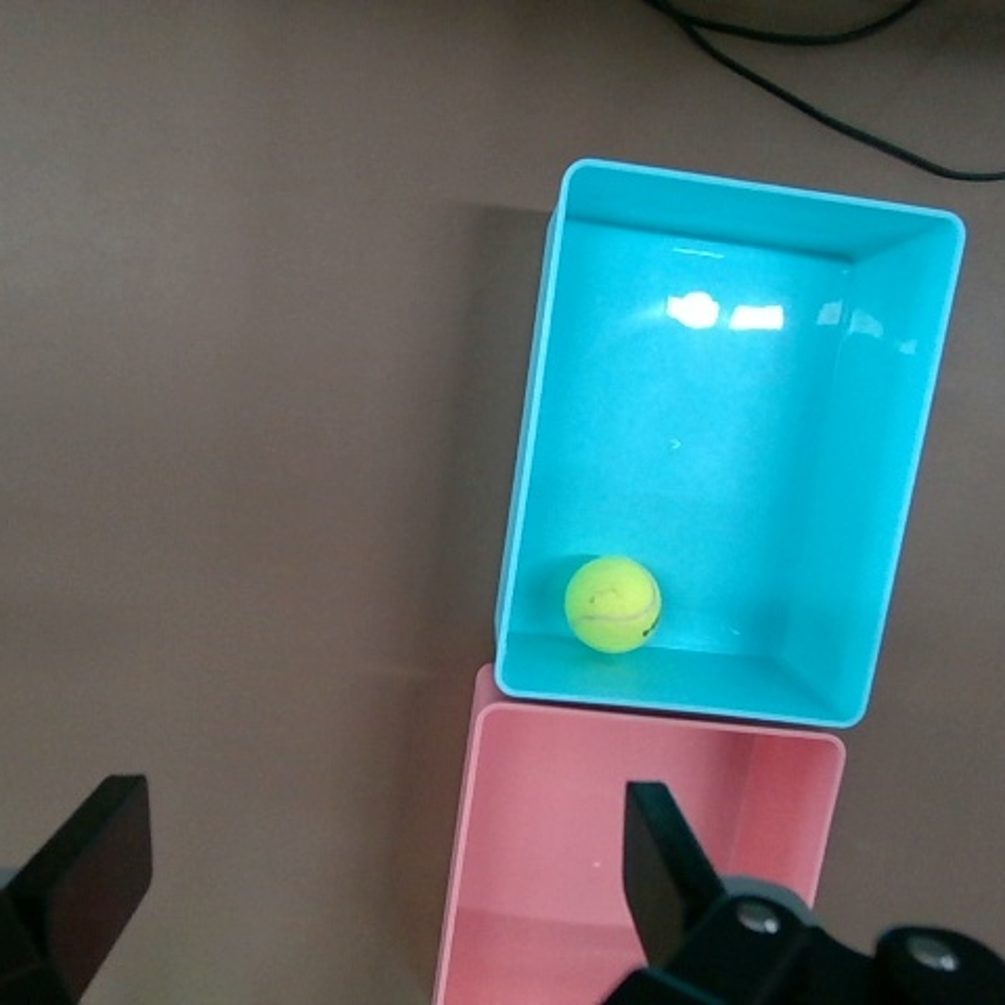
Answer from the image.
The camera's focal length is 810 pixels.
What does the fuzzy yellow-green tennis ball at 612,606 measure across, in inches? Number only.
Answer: 2.6
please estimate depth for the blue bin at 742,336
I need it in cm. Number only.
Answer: 57.9
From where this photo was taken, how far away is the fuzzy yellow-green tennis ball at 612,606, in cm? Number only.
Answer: 55.4
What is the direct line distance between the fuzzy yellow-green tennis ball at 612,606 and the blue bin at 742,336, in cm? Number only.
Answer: 21.6
